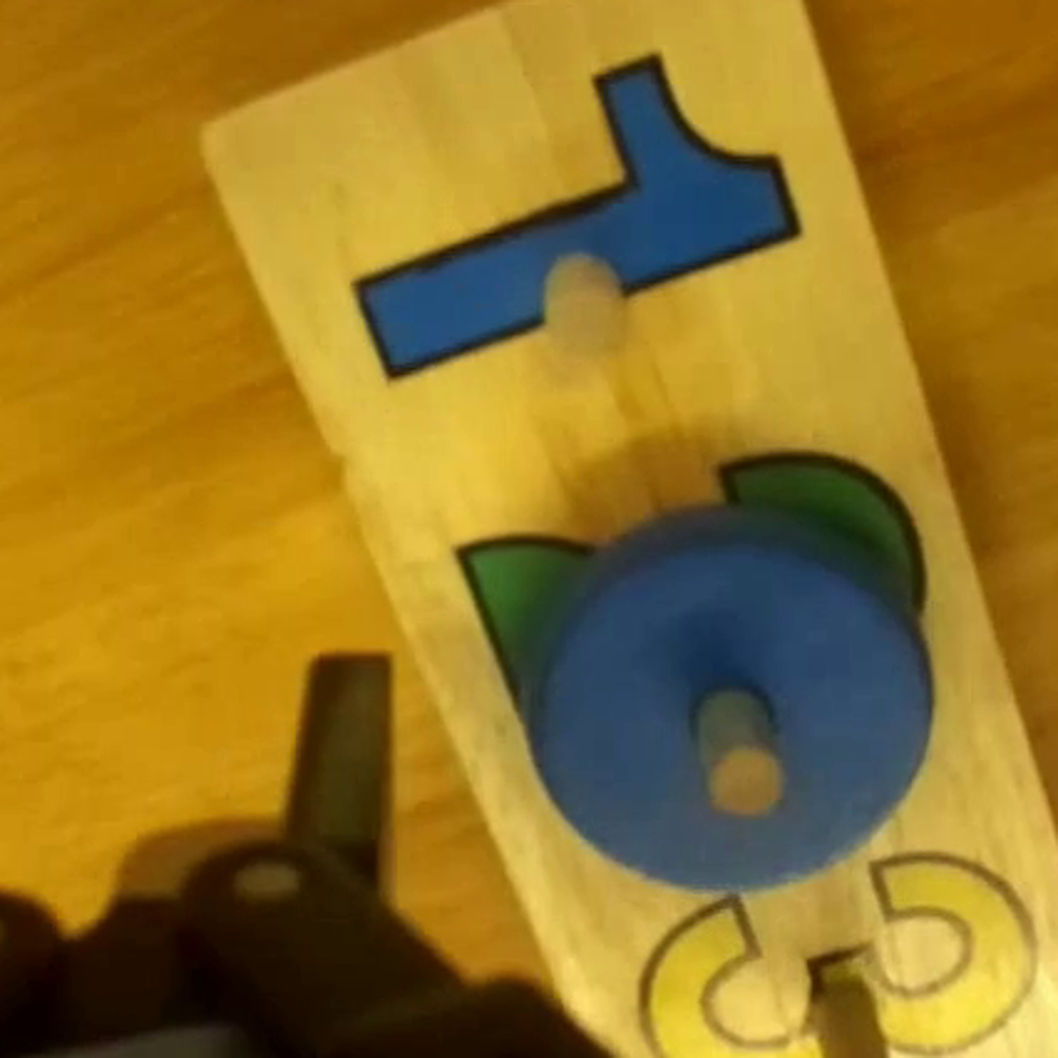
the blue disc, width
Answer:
3.8 cm
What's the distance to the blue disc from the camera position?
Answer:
17.0 cm
